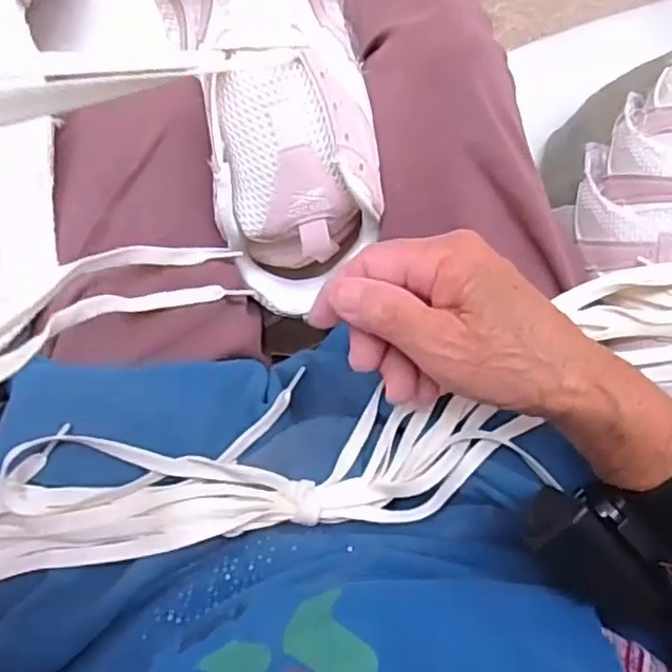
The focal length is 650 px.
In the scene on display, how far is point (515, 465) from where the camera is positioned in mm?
325

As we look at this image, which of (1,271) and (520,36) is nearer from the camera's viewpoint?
(1,271)

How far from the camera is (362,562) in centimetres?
30.3

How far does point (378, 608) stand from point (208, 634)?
0.219 ft

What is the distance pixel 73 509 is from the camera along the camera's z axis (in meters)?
0.320

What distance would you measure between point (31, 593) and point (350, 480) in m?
0.152

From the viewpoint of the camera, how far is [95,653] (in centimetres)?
30.6

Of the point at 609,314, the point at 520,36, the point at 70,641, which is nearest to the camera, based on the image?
the point at 70,641

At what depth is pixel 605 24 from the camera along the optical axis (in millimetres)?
693

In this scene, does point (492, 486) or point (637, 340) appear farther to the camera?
point (637, 340)

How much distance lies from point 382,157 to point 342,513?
191 millimetres

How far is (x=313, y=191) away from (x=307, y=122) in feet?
0.112

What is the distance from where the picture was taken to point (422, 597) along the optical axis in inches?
10.59

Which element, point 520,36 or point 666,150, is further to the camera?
point 520,36

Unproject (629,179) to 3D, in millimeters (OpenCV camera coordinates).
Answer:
(173, -92, 364)

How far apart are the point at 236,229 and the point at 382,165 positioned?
0.286 ft

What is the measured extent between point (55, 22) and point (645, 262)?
0.595 meters

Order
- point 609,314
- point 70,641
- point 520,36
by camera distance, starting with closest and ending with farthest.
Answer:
1. point 70,641
2. point 609,314
3. point 520,36

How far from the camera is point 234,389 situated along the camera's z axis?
0.360 meters

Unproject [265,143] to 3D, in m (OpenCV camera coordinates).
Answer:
(-0.034, -0.097, 0.327)

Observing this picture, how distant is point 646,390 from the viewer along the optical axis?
0.250 m

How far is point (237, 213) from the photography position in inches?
13.72

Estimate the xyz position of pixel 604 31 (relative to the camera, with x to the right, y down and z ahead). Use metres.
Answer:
(0.300, -0.342, 0.689)
